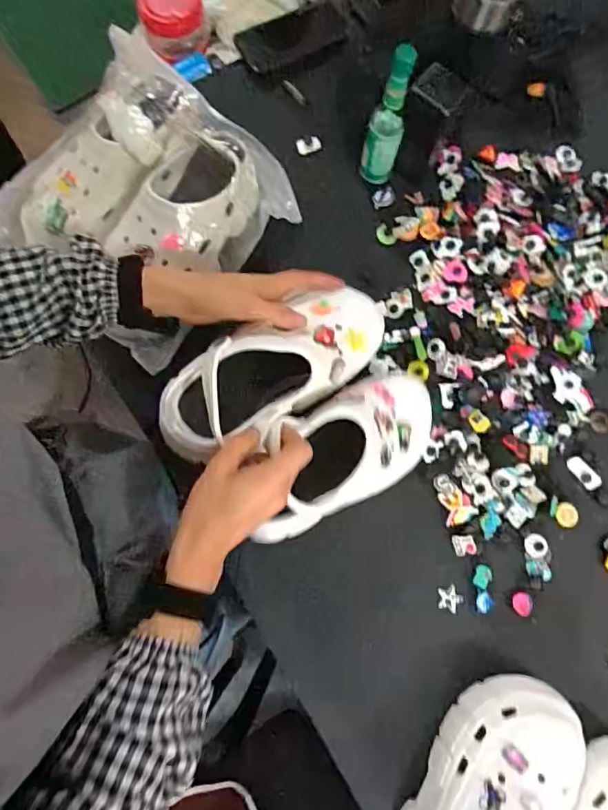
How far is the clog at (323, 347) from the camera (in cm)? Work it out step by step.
Opposite edges: (160, 431), (379, 306)
Real size ≈ 24.5 cm
Apparent size = sqrt((379 - 160)^2 + (431 - 306)^2) = 252 px
Focal length ≈ 500 px
Depth = focal length * real size / apparent size = 500 * 24.5 / 252 = 48.6 cm
